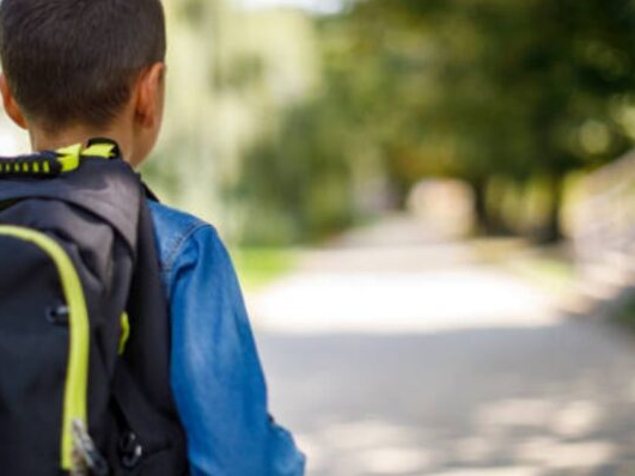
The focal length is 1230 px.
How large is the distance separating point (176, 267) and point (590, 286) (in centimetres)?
1435

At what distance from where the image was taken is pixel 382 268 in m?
24.4

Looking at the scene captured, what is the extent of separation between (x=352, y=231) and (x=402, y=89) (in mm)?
19588

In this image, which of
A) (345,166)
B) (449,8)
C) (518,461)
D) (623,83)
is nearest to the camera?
(518,461)

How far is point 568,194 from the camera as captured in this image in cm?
2940

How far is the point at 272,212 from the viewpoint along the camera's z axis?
2550 cm

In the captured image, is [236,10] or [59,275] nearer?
[59,275]

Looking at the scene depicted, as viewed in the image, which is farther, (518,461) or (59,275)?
(518,461)

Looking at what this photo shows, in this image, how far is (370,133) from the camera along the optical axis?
34.2 meters

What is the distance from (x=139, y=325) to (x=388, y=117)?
28.7 m

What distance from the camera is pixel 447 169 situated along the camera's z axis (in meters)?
36.6

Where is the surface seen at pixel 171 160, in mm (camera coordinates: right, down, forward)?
(-2512, -1328, 21163)

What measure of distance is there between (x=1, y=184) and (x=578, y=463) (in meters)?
4.58

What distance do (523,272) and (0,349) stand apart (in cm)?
1977

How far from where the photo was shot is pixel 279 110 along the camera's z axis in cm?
2362

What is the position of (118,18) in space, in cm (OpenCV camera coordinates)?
(-27, -30, 167)

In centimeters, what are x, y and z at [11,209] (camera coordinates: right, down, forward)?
(-39, -4, 156)

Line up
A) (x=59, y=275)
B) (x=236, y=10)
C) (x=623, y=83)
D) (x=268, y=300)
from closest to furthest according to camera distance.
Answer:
(x=59, y=275) < (x=623, y=83) < (x=268, y=300) < (x=236, y=10)

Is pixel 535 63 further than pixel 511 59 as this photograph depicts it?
No

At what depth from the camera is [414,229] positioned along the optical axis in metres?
52.1

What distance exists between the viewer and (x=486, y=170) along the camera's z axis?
26.3 meters

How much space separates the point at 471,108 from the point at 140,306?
848 inches

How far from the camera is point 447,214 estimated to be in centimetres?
6262
